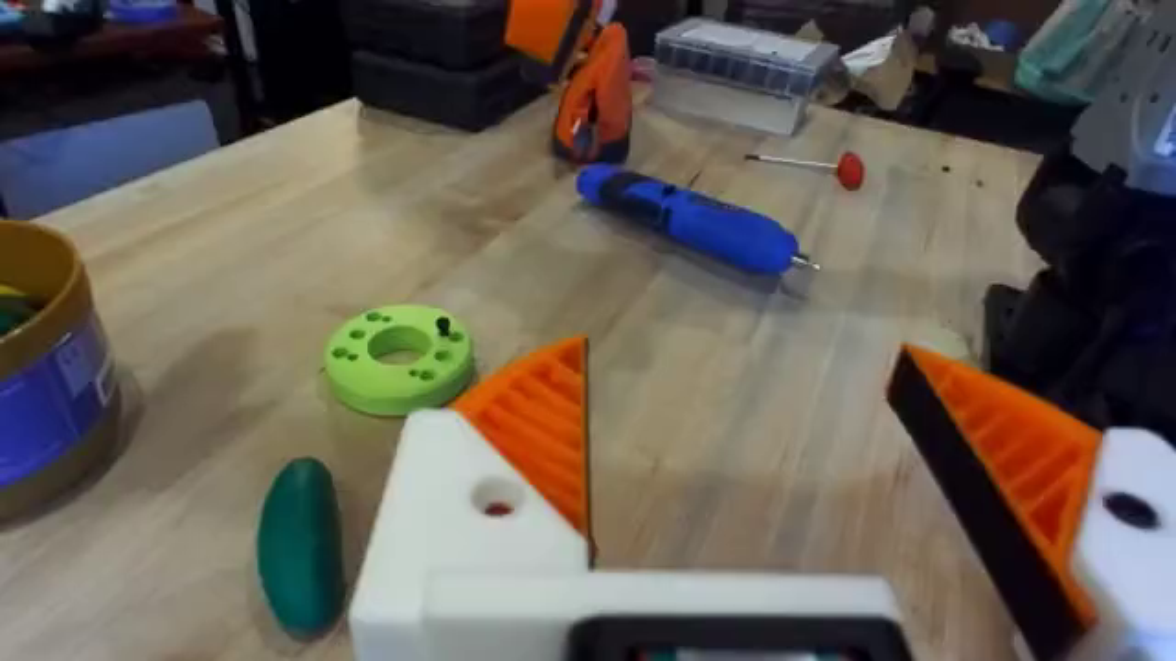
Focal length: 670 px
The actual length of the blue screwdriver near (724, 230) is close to 0.223 m.
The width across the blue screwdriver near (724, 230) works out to 0.043 m.
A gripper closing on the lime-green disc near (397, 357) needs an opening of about 0.087 m.
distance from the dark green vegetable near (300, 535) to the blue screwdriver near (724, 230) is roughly 0.378 m
